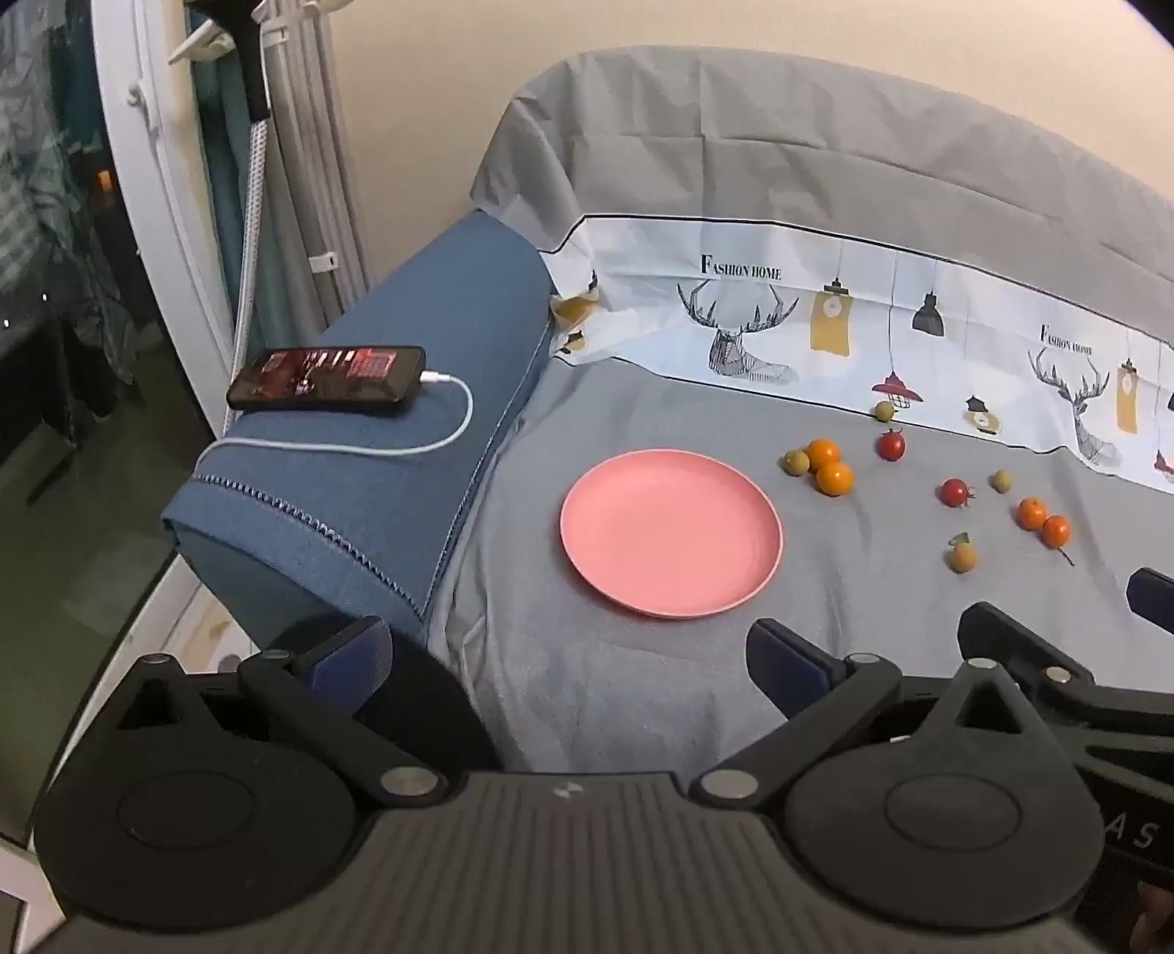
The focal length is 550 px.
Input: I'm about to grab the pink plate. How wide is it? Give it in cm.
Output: It's about 20.1 cm across.
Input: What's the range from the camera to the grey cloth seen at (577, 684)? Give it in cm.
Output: Its depth is about 39.4 cm.
